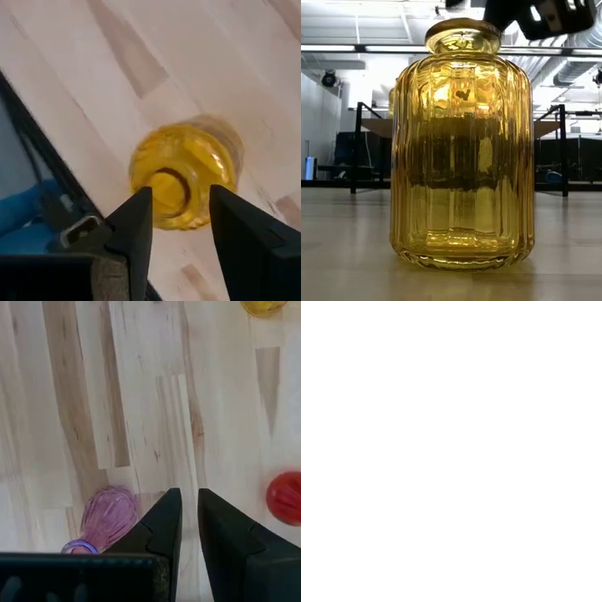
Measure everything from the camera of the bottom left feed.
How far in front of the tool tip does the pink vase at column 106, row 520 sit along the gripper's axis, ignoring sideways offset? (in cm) 21.7cm.
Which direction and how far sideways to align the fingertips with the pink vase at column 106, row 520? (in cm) 9.3cm left.
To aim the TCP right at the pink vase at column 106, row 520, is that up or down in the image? Down.
